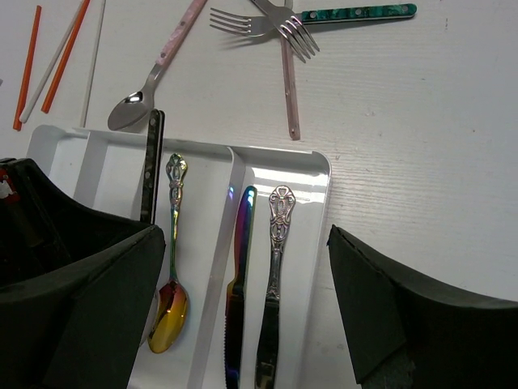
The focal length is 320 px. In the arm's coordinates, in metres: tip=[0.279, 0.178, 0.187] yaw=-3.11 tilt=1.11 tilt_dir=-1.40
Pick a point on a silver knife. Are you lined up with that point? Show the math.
Silver knife: pixel (274, 259)
Going straight down, the gripper lands at: (298, 250)
Gap right in the image: about -0.023 m
Gap up in the image: about -0.009 m
Image right, in the arm's axes = (cos(yaw), sin(yaw)) = (cos(-3.11), sin(-3.11)) = (-1.000, -0.032)
Image up, in the arm's axes = (-sin(yaw), cos(yaw)) = (0.032, -1.000)
Move = gap right * image right + gap up * image up = -0.023 * (-1.000, -0.032) + (-0.009) * (0.032, -1.000) = (0.023, 0.010) m
Goal = tip + move = (0.279, 0.178) + (0.023, 0.010) = (0.302, 0.188) m
Distance to move = sqrt(0.023^2 + 0.010^2) = 0.025 m
Lined up (within 0.02 m)? 0.025 >= 0.02, so no
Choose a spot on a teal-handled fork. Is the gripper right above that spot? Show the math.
Teal-handled fork: pixel (357, 14)
Going straight down, the gripper lands at: (298, 250)
Gap right in the image: about 0.068 m
Gap up in the image: about 0.240 m
Image right, in the arm's axes = (cos(yaw), sin(yaw)) = (cos(-3.11), sin(-3.11)) = (-1.000, -0.032)
Image up, in the arm's axes = (-sin(yaw), cos(yaw)) = (0.032, -1.000)
Move = gap right * image right + gap up * image up = 0.068 * (-1.000, -0.032) + 0.240 * (0.032, -1.000) = (-0.060, -0.242) m
Goal = tip + move = (0.279, 0.178) + (-0.060, -0.242) = (0.219, -0.064) m
Distance to move = sqrt((-0.060)^2 + (-0.242)^2) = 0.249 m
Lined up (within 0.02 m)? 0.249 >= 0.02, so no
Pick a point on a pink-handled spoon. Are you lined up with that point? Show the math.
Pink-handled spoon: pixel (162, 65)
Going straight down, the gripper lands at: (298, 250)
Gap right in the image: about -0.160 m
Gap up in the image: about 0.221 m
Image right, in the arm's axes = (cos(yaw), sin(yaw)) = (cos(-3.11), sin(-3.11)) = (-1.000, -0.032)
Image up, in the arm's axes = (-sin(yaw), cos(yaw)) = (0.032, -1.000)
Move = gap right * image right + gap up * image up = -0.160 * (-1.000, -0.032) + 0.221 * (0.032, -1.000) = (0.167, -0.216) m
Goal = tip + move = (0.279, 0.178) + (0.167, -0.216) = (0.446, -0.038) m
Distance to move = sqrt(0.167^2 + (-0.216)^2) = 0.273 m
Lined up (within 0.02 m)? 0.273 >= 0.02, so no
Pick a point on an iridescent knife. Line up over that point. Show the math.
Iridescent knife: pixel (239, 275)
Going straight down, the gripper lands at: (298, 250)
Gap right in the image: about -0.059 m
Gap up in the image: about -0.025 m
Image right, in the arm's axes = (cos(yaw), sin(yaw)) = (cos(-3.11), sin(-3.11)) = (-1.000, -0.032)
Image up, in the arm's axes = (-sin(yaw), cos(yaw)) = (0.032, -1.000)
Move = gap right * image right + gap up * image up = -0.059 * (-1.000, -0.032) + (-0.025) * (0.032, -1.000) = (0.058, 0.027) m
Goal = tip + move = (0.279, 0.178) + (0.058, 0.027) = (0.337, 0.205) m
Distance to move = sqrt(0.058^2 + 0.027^2) = 0.064 m
Already lined up (within 0.02 m)? 0.064 >= 0.02, so no
